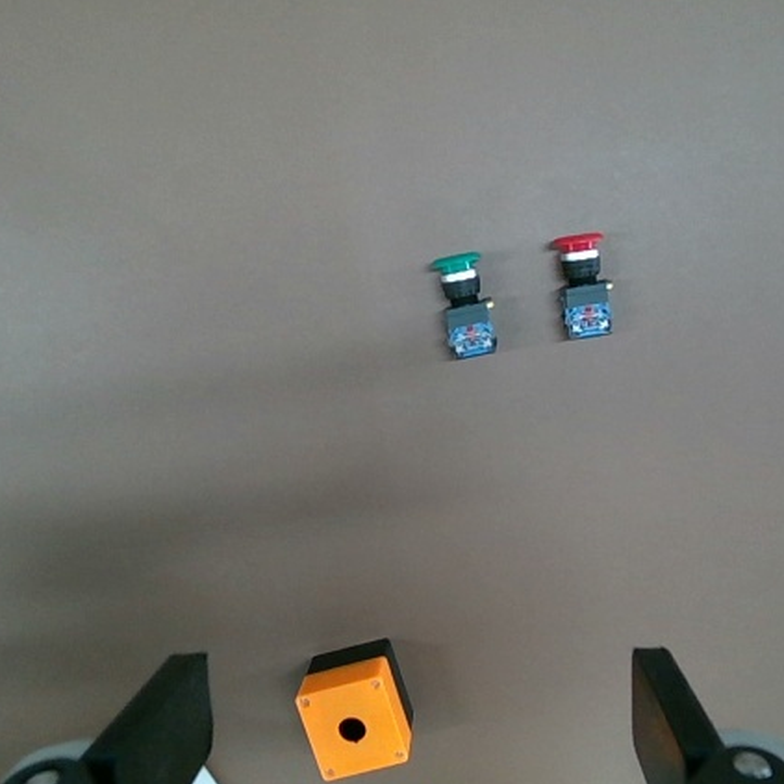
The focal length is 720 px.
Could you tell me the width of the orange box?
a: 5.1 cm b: 8.7 cm
=> b
How far does the camera sit from the orange box?
a: 57.5 cm b: 93.6 cm
=> a
